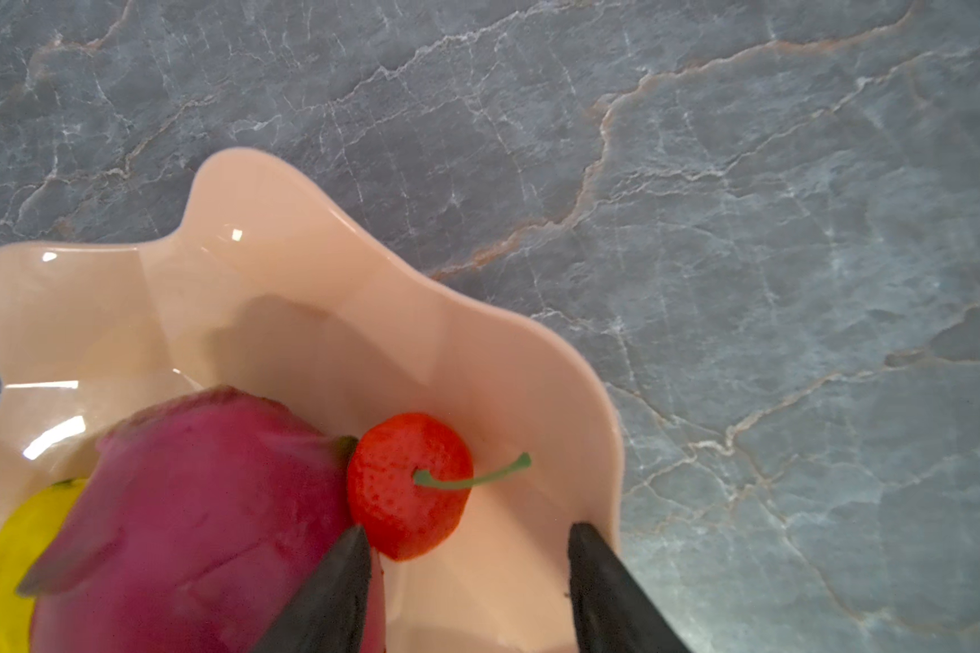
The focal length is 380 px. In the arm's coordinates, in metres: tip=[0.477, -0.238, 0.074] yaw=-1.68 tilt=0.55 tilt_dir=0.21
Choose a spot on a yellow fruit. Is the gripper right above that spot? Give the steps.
Yellow fruit: at (15, 549)
Where the gripper would land: (468, 515)
Gap right in the image ~ -0.142 m
Gap up in the image ~ -0.011 m
Image right, in the arm's axes = (cos(yaw), sin(yaw)) = (cos(-1.68), sin(-1.68)) = (-0.109, -0.994)
Image up, in the arm's axes = (-sin(yaw), cos(yaw)) = (0.994, -0.109)
Move = gap right * image right + gap up * image up = -0.142 * (-0.109, -0.994) + (-0.011) * (0.994, -0.109) = (0.005, 0.142) m
Goal = tip + move = (0.477, -0.238) + (0.005, 0.142) = (0.482, -0.096) m
Length of the move = sqrt(0.005**2 + 0.142**2) = 0.142 m
Lined up (within 0.02 m)? 0.142 >= 0.02, so no
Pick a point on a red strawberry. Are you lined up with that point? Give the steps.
Red strawberry: at (410, 467)
Where the gripper would land: (468, 515)
Gap right in the image ~ -0.017 m
Gap up in the image ~ 0.015 m
Image right, in the arm's axes = (cos(yaw), sin(yaw)) = (cos(-1.68), sin(-1.68)) = (-0.109, -0.994)
Image up, in the arm's axes = (-sin(yaw), cos(yaw)) = (0.994, -0.109)
Move = gap right * image right + gap up * image up = -0.017 * (-0.109, -0.994) + 0.015 * (0.994, -0.109) = (0.017, 0.015) m
Goal = tip + move = (0.477, -0.238) + (0.017, 0.015) = (0.494, -0.223) m
Length of the move = sqrt(0.017**2 + 0.015**2) = 0.023 m
Lined up (within 0.02 m)? 0.023 >= 0.02, so no
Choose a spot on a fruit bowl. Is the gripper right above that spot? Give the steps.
Fruit bowl: at (98, 361)
Where the gripper would land: (468, 515)
Gap right in the image ~ -0.137 m
Gap up in the image ~ 0.044 m
Image right, in the arm's axes = (cos(yaw), sin(yaw)) = (cos(-1.68), sin(-1.68)) = (-0.109, -0.994)
Image up, in the arm's axes = (-sin(yaw), cos(yaw)) = (0.994, -0.109)
Move = gap right * image right + gap up * image up = -0.137 * (-0.109, -0.994) + 0.044 * (0.994, -0.109) = (0.059, 0.131) m
Goal = tip + move = (0.477, -0.238) + (0.059, 0.131) = (0.536, -0.107) m
Length of the move = sqrt(0.059**2 + 0.131**2) = 0.144 m
Lined up (within 0.02 m)? 0.144 >= 0.02, so no
